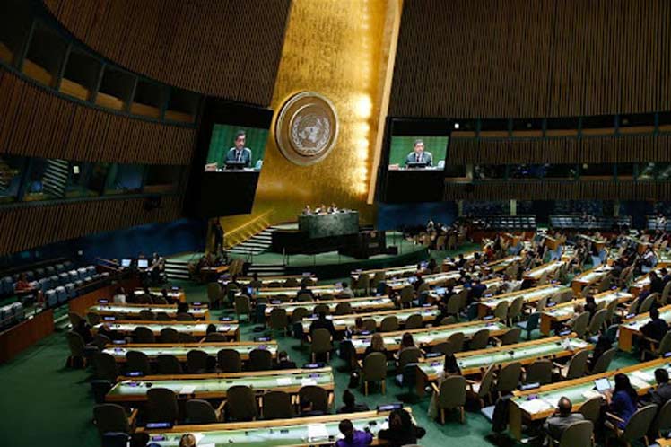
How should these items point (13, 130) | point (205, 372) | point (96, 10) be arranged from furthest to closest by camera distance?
point (96, 10)
point (13, 130)
point (205, 372)

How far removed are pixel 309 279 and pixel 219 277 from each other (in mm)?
2937

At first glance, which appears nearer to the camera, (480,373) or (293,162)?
(480,373)

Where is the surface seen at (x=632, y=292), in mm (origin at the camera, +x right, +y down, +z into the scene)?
(7401, 1708, 13344)

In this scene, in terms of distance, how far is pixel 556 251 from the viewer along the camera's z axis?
21.8 m

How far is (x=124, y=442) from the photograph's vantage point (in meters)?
5.80

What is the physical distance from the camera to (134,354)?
8641mm

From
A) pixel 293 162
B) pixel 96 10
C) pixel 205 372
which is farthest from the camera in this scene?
pixel 293 162

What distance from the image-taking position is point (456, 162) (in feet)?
91.0

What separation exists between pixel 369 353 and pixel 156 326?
4.59 metres

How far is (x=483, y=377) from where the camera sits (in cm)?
787

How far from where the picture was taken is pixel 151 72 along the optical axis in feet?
52.0

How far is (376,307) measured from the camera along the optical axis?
42.9ft

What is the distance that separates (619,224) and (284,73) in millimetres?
18565

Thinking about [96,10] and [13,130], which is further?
[96,10]

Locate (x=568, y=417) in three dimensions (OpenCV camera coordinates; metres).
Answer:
(2.73, 2.28, 6.29)

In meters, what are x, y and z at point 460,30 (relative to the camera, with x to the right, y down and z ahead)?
(5.92, -9.11, 25.38)

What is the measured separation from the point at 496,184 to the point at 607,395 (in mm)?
22062

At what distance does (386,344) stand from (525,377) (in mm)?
2509

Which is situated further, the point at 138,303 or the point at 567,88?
the point at 567,88

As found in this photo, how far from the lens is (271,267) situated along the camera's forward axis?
19594 mm

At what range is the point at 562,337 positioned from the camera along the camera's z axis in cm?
946

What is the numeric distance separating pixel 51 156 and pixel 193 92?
683 cm
